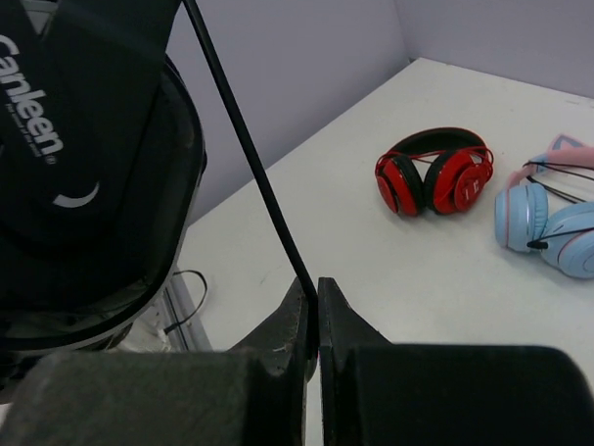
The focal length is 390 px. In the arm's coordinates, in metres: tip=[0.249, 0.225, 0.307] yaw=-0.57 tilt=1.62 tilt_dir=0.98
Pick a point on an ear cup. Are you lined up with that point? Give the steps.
Ear cup: at (592, 254)
Where the gripper would land if lowered straight down: below the image
Error right in the image ≈ 0.197 m
Error up in the image ≈ 0.160 m
Image right, in the arm's axes = (cos(yaw), sin(yaw)) = (cos(-0.57), sin(-0.57)) = (0.842, -0.540)
Image up, in the arm's axes = (-sin(yaw), cos(yaw)) = (0.540, 0.842)
Move = error right × image right + error up × image up = 0.197 × (0.842, -0.540) + 0.160 × (0.540, 0.842) = (0.252, 0.028) m
New position = tip + move = (0.249, 0.225) + (0.252, 0.028) = (0.501, 0.253) m
Distance to move = √(0.252² + 0.028²) = 0.254 m
Lined up (within 0.02 m)? 0.254 ≥ 0.02, so no
